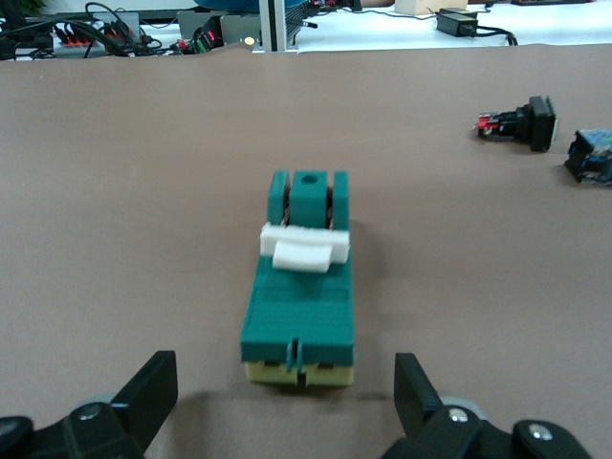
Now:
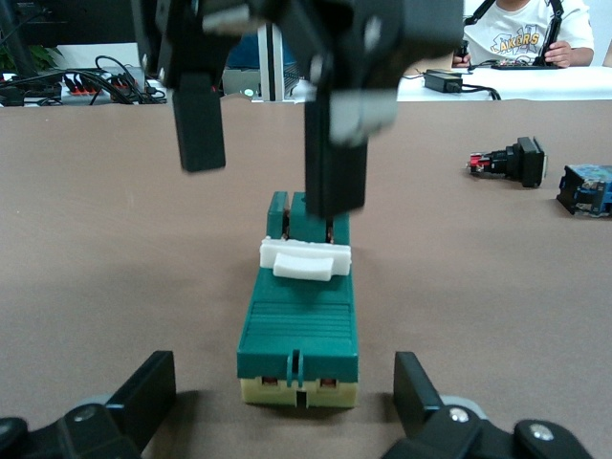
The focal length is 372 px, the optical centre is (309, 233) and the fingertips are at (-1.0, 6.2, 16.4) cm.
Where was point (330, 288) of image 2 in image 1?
[328, 274]
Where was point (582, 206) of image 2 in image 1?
[589, 174]
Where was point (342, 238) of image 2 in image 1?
[342, 221]
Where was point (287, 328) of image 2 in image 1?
[287, 316]
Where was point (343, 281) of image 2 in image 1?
[341, 267]
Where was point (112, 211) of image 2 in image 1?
[115, 183]
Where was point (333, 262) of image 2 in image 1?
[331, 251]
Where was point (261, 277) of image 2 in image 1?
[262, 264]
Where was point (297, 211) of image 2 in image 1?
[297, 193]
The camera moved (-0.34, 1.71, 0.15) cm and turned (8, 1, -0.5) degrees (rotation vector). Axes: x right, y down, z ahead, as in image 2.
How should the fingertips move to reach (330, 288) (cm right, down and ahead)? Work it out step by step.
Same point in image 1: (328, 274)
Lens distortion: small
With the camera's turn undone = (328, 274) rotated by (-8, -1, 0.5) degrees = (321, 328)
Shift in y = 328 - 288 = 40 px
Pixels from centre = 328 - 233 = 95 px
Depth = (focal length · move down - pixels from centre · move ahead) / shift = (372 · 1.71 - 95 · 0.15) / 40 = (636.12 - 14.25) / 40 = 621.87 / 40 = 15.5 cm
Right of the camera = (x - centre x) · depth / focal length = (330 - 309) · 15.5 / 372 = 0.9 cm
Down from the camera = (y - centre y) · depth / focal length = (288 - 233) · 15.5 / 372 = 2.3 cm
From the fingertips = (right, down, depth) - fingertips = (0.9, 2.3, 15.5) - (-1.0, 6.2, 16.4) = (1.9, -3.9, -0.9) cm
Is that point where the fingertips would close? no
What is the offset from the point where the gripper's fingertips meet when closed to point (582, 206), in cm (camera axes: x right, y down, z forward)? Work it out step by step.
Same point in image 1: (589, 174)
Lens distortion: small
With the camera's turn undone = (589, 174) rotated by (-8, -1, 0.5) degrees = (576, 229)
Shift in y = 229 - 206 = 23 px
Pixels from centre = 229 - 233 = -4 px
Depth = (focal length · move down - pixels from centre · move ahead) / shift = (372 · 1.71 - (-4) · 0.15) / 23 = (636.12 - (-0.6)) / 23 = 636.72 / 23 = 27.7 cm
Right of the camera ≈ 20.7 cm
Down from the camera ≈ -2.1 cm
From the fingertips = (right, down, depth) - fingertips = (20.7, -2.1, 27.7) - (-1.0, 6.2, 16.4) = (21.7, -8.3, 11.3) cm
Is that point where the fingertips would close? no
